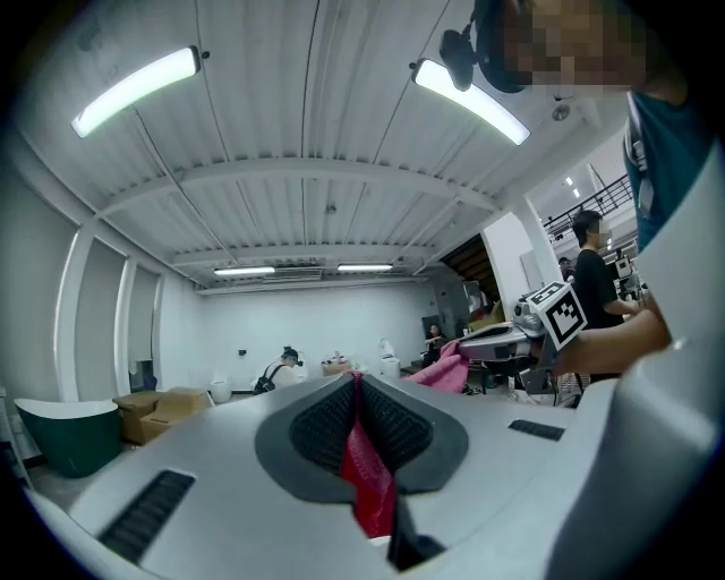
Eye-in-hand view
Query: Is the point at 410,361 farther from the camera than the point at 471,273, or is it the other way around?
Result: the point at 410,361
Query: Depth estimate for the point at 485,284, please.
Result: around 13.8 feet
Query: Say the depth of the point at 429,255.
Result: around 13.0 feet
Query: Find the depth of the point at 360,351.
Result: around 15.2 feet
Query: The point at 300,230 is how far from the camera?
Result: around 8.9 feet
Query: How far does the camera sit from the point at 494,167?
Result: around 5.1 feet
